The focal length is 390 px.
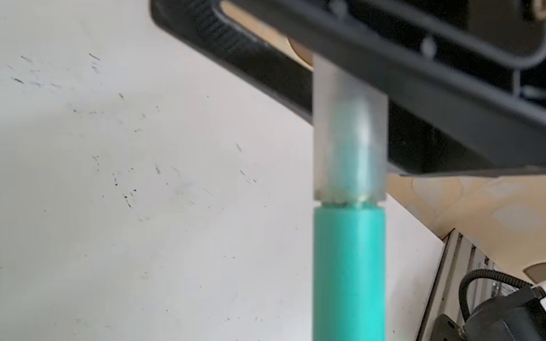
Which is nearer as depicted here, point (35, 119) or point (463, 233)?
point (35, 119)

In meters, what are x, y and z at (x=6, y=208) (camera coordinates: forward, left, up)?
(0.350, 0.203, -0.030)

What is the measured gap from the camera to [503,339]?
11.48 inches

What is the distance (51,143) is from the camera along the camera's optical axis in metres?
0.413

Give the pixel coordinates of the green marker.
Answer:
(347, 309)

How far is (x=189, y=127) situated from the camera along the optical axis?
0.514 metres

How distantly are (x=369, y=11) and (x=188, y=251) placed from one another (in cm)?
34.8

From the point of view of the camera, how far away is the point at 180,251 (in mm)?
382

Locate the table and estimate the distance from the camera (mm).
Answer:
(34,213), 356 mm

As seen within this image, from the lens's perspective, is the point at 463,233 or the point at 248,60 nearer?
the point at 248,60

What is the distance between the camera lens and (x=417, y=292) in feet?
1.565

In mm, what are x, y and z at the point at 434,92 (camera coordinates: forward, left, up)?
(61, -27, 12)

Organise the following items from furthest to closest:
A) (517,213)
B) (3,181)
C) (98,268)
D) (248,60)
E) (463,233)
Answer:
(463,233), (517,213), (3,181), (98,268), (248,60)

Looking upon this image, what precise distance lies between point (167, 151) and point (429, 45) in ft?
1.416

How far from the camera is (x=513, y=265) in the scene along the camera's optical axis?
594 millimetres

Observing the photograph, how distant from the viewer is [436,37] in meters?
0.059

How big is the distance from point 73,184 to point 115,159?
1.99 inches

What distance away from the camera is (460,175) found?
95 mm

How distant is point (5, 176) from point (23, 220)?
0.045 metres
